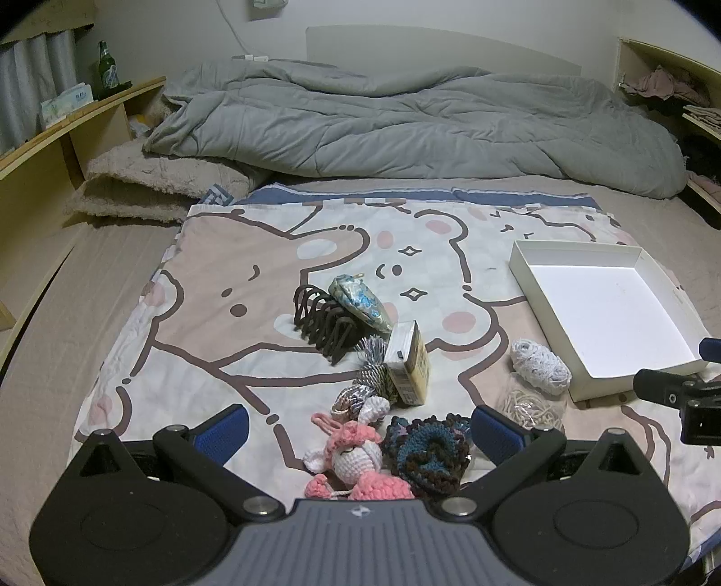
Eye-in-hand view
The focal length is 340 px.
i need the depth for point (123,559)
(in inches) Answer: 1.4 in
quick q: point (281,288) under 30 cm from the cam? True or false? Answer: false
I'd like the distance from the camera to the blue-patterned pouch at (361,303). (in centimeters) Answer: 36.0 cm
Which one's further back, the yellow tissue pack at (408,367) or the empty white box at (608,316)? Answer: the empty white box
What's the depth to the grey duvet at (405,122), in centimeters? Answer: 76.7 cm
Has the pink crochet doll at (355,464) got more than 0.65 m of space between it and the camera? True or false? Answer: false
